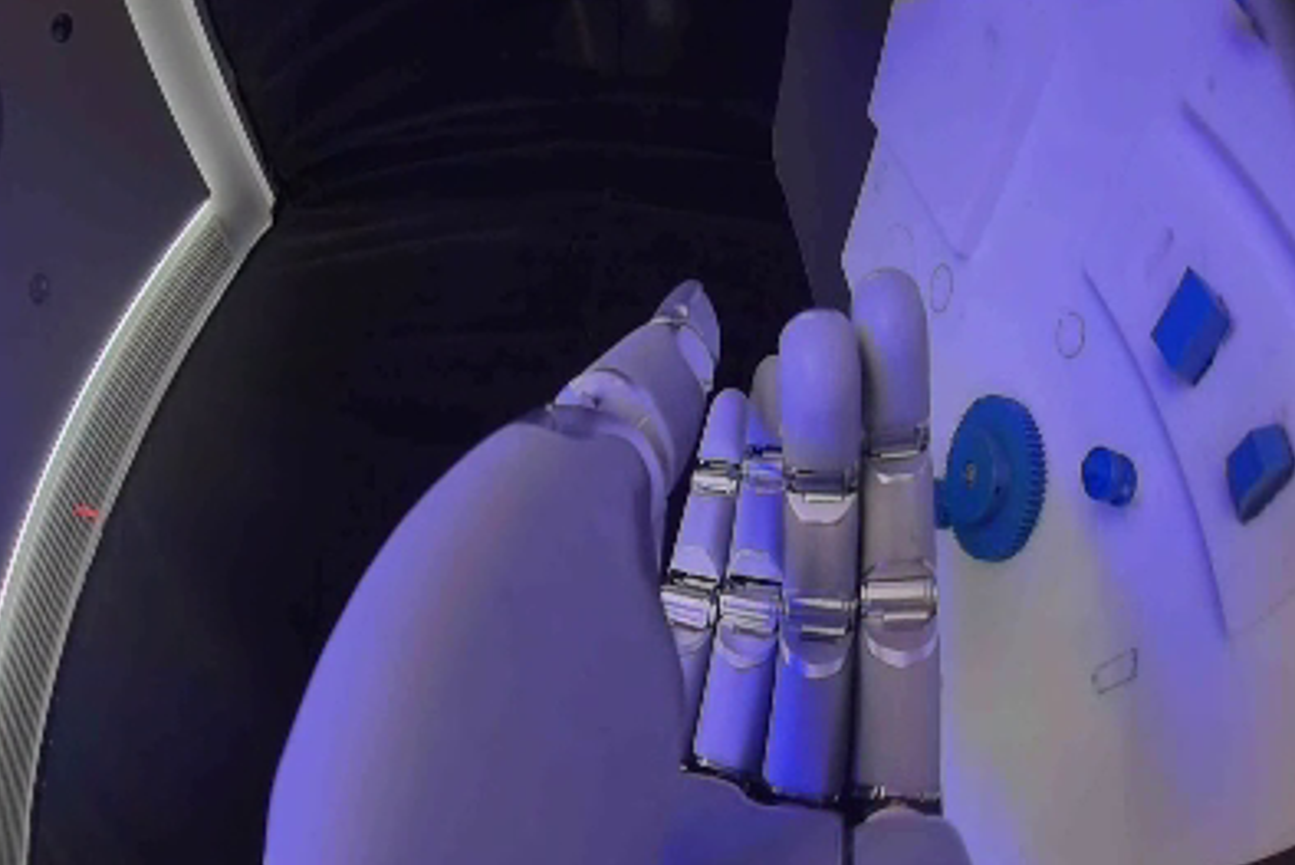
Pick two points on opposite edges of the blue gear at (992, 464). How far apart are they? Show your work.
Real size ~ 5.8 cm
Opposite edges: (992, 396), (992, 560)
Size in pixels = 560 - 396 = 164 px
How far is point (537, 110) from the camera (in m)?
1.013
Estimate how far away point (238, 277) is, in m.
1.075
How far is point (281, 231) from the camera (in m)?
1.132
